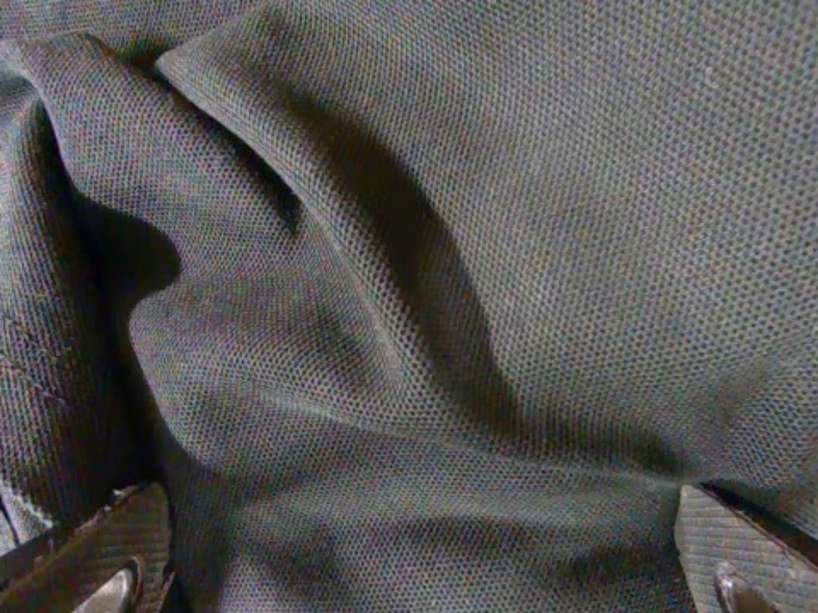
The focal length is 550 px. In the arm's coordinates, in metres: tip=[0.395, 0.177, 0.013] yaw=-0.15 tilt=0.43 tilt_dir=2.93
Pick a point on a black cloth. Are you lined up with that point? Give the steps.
Black cloth: pixel (403, 271)
Where the gripper would land: (447, 491)
Offset right in the picture ≈ -0.010 m
Offset up in the picture ≈ 0.039 m
Picture right, in the arm's axes = (cos(yaw), sin(yaw)) = (cos(-0.15), sin(-0.15)) = (0.989, -0.149)
Picture up, in the arm's axes = (-sin(yaw), cos(yaw)) = (0.149, 0.989)
Move = offset right * picture right + offset up * picture up = -0.010 * (0.989, -0.149) + 0.039 * (0.149, 0.989) = (-0.004, 0.040) m
New position = tip + move = (0.395, 0.177) + (-0.004, 0.040) = (0.391, 0.217) m
Distance to move = sqrt((-0.004)^2 + 0.040^2) = 0.040 m
Lined up (within 0.02 m)? 0.040 >= 0.02, so no
